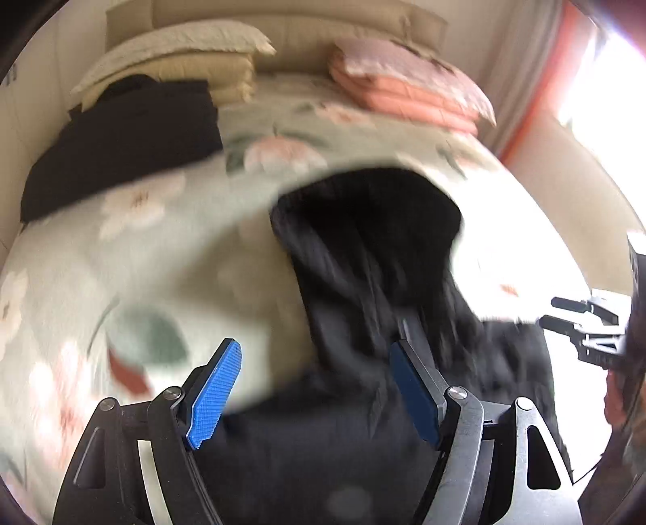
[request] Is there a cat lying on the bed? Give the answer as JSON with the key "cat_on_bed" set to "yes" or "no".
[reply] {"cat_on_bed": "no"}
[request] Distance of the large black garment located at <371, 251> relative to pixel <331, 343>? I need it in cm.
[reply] 13.1 cm
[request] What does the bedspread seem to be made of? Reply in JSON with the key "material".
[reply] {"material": "fabric"}
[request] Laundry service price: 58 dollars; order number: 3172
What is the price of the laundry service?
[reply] 58 dollars
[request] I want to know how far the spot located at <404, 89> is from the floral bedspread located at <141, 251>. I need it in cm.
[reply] 97.6 cm
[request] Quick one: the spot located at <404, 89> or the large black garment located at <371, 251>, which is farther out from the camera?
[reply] The spot located at <404, 89>
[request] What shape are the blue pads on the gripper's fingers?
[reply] They are long, flat and roughly rectangular.
